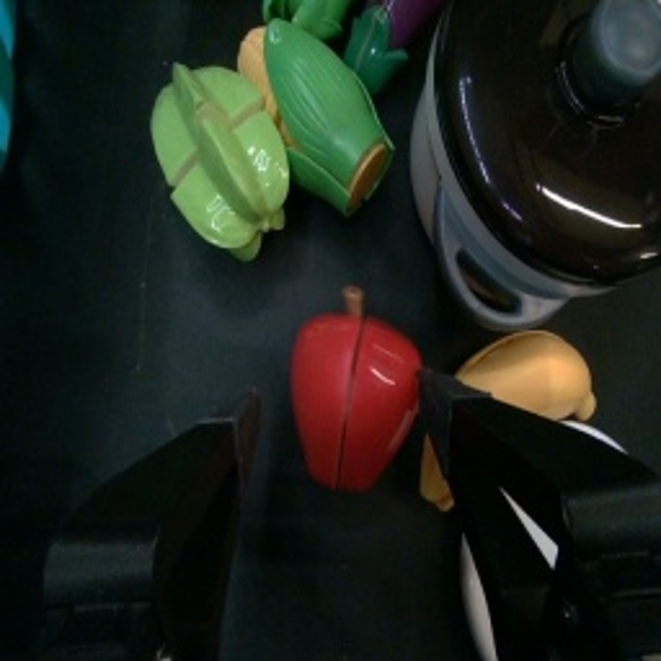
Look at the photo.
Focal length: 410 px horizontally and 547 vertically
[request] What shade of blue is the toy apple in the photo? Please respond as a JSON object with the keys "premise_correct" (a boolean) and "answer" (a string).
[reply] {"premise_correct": false, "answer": "The toy apple is not blue; it is red."}
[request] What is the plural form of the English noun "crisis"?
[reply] Crises
[request] Estimate the camera's range to the surface at (135, 608). Measure in centimetres. Answer in a sentence.
[reply] Seen from the camera, the surface at (135, 608) lies at a depth of 6.9 cm.
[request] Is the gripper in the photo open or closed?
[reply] Open
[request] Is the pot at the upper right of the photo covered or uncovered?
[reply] Covered
